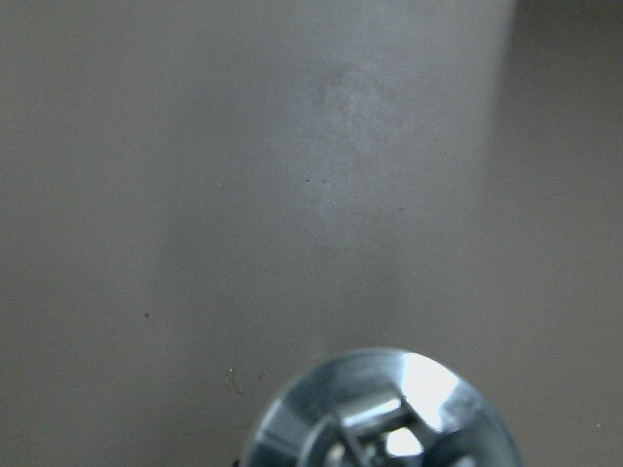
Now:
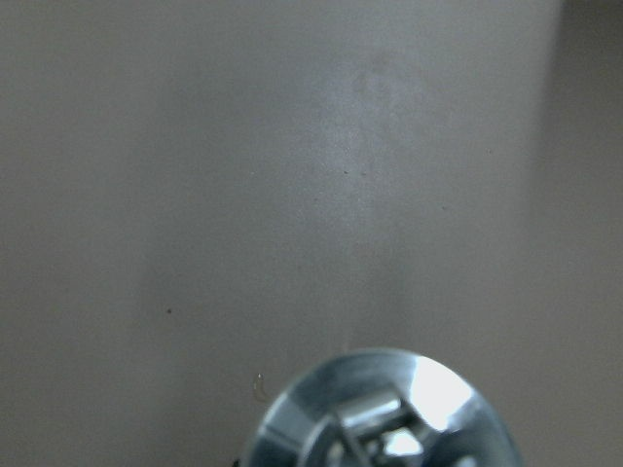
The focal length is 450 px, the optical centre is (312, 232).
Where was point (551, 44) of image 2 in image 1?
[502, 47]
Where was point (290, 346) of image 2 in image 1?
[259, 343]
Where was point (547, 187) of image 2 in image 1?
[499, 184]
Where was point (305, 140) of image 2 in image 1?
[268, 152]
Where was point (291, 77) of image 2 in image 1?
[254, 93]
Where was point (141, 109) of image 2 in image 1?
[115, 132]
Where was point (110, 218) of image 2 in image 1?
[90, 234]
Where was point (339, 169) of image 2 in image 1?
[301, 178]
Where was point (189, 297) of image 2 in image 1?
[165, 302]
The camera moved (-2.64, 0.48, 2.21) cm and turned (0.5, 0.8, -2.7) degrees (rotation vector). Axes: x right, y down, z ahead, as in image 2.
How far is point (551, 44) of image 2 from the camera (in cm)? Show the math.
Match in image 1: (502, 47)
Lens distortion: small
Without the rotation = (502, 47) rotated by (-0.5, -0.8, 2.7) degrees = (502, 62)
Shift in x = 502 − 551 = -49 px
Pixels from centre = 502 − 312 = 190 px
Depth = (focal length × move right − pixels from centre × move ahead) / shift = (450 × (-2.64) − 190 × 2.21) / (-49) = (-1188 − 419.9) / (-49) = -1607.9 / (-49) = 32.8 cm
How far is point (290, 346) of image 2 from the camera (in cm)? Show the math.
Match in image 1: (259, 343)
Lens distortion: small
Without the rotation = (259, 343) rotated by (-0.5, -0.8, 2.7) degrees = (247, 345)
Shift in x = 247 − 290 = -43 px
Pixels from centre = 247 − 312 = -65 px
Depth = (focal length × move right − pixels from centre × move ahead) / shift = (450 × (-2.64) − (-65) × 2.21) / (-43) = (-1188 − (-143.65)) / (-43) = -1044.35 / (-43) = 24.3 cm
